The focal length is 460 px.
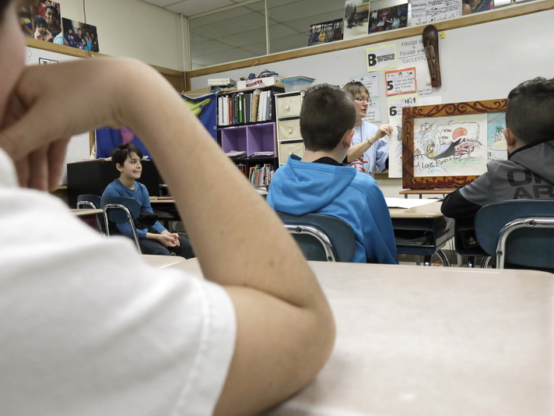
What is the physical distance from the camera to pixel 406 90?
5346 mm

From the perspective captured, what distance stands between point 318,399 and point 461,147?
13.1 ft

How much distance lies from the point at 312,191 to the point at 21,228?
145 centimetres

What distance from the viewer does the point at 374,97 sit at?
218 inches

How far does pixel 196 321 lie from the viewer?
26 centimetres

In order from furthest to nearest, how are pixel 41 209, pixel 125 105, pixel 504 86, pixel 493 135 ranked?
pixel 504 86 > pixel 493 135 > pixel 125 105 > pixel 41 209

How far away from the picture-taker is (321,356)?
357mm

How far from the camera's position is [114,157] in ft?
13.2

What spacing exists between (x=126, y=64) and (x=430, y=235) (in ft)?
6.56

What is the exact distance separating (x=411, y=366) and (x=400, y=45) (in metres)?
5.52

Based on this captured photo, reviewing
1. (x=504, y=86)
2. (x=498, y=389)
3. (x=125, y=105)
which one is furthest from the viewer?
(x=504, y=86)

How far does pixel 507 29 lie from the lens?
4781 mm

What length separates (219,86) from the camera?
6.50 meters

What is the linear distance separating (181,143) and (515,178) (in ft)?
5.58

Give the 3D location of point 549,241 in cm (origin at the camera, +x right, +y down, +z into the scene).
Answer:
(93, 11, 156)

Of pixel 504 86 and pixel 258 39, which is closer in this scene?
pixel 504 86

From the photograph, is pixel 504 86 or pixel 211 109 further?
pixel 211 109

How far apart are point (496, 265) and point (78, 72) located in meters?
1.69

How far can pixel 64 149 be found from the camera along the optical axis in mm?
476

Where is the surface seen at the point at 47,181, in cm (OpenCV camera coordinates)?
(-23, -3, 46)

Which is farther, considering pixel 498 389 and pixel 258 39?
pixel 258 39

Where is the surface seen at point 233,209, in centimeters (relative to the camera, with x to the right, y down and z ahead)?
(-4, 0, 37)

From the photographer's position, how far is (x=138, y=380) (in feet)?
0.81
